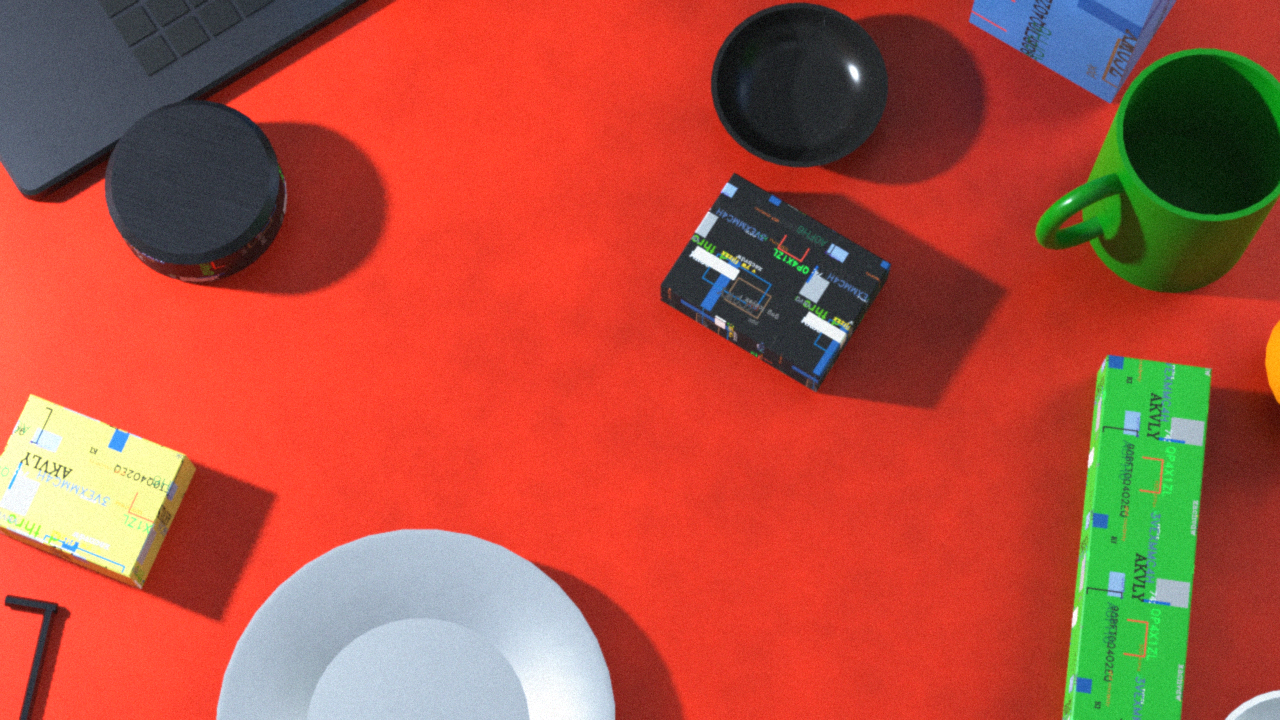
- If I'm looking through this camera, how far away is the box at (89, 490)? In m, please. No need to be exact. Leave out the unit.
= 1.3
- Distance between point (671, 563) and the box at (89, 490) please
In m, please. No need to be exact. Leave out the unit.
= 0.3
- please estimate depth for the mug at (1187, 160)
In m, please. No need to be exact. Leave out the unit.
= 1.3
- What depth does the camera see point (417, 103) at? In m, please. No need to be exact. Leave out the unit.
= 1.3
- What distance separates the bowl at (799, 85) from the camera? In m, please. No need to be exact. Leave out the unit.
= 1.3
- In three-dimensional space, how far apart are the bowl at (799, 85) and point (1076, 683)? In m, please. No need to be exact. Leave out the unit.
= 0.3
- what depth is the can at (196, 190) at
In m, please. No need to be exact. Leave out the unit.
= 1.3
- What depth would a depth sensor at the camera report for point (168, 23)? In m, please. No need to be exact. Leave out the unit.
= 1.3
